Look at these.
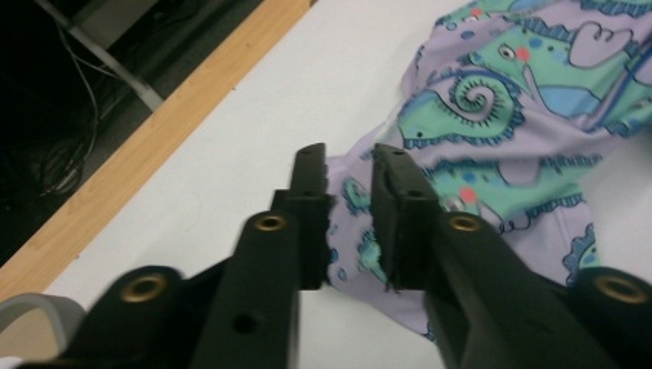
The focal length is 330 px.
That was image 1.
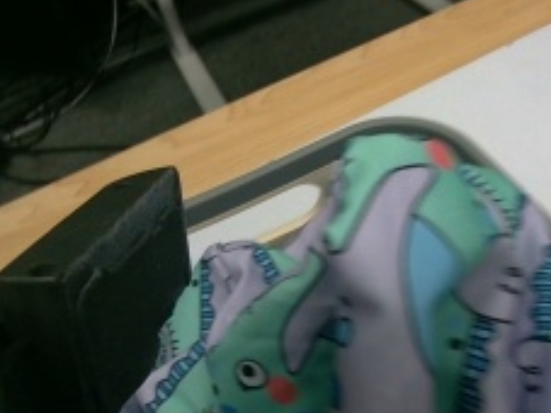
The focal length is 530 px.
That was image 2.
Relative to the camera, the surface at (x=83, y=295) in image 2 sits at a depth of 3 inches.
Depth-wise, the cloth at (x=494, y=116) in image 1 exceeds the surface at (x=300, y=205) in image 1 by 4 inches.
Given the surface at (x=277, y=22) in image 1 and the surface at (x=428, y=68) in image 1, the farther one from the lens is the surface at (x=277, y=22) in image 1.
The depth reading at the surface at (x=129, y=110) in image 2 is 63 inches.
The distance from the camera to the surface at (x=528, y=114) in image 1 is 7 inches.
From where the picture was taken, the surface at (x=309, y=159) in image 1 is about 4 inches away.
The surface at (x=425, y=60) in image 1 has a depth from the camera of 8 inches.
